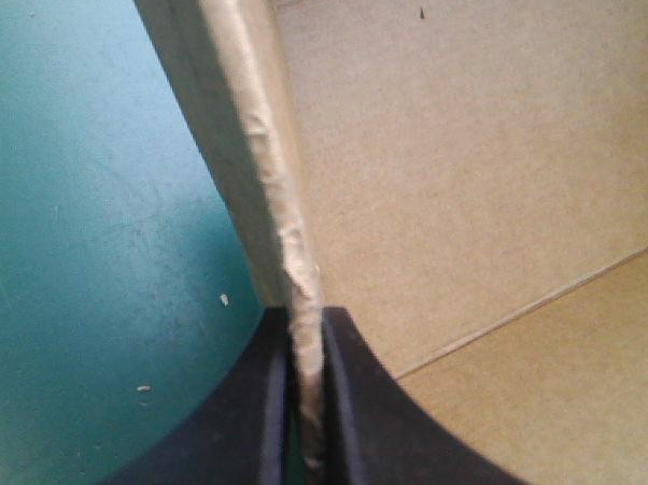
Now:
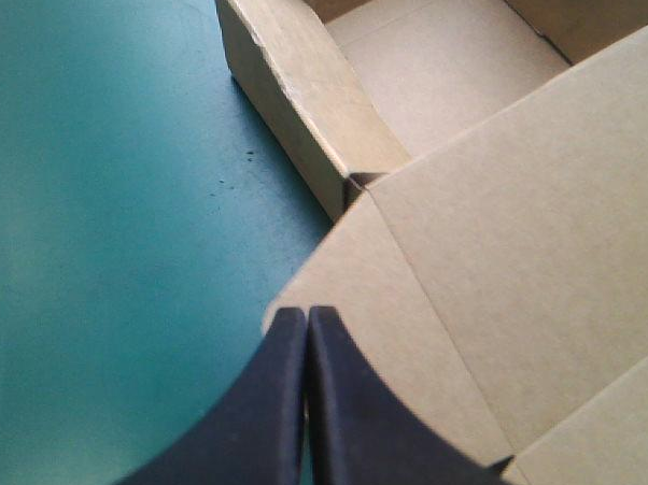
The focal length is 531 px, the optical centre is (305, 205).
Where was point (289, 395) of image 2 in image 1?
on the gripper
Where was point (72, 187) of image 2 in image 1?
out of view
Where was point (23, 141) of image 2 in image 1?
out of view
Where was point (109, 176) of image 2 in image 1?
out of view
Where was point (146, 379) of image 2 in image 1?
out of view
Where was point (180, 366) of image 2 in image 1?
out of view
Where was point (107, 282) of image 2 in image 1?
out of view
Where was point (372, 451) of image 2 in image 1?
on the gripper
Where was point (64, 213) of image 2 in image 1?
out of view
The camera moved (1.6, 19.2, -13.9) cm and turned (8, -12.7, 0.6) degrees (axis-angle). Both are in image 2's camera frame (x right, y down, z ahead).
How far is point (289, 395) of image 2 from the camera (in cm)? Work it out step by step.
In image 1: it moves with the camera, so can't triangulate
Estimated depth: about 8.2 cm
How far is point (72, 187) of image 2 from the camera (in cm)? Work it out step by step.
In image 1: out of view, so can't triangulate
Estimated depth: about 41.6 cm
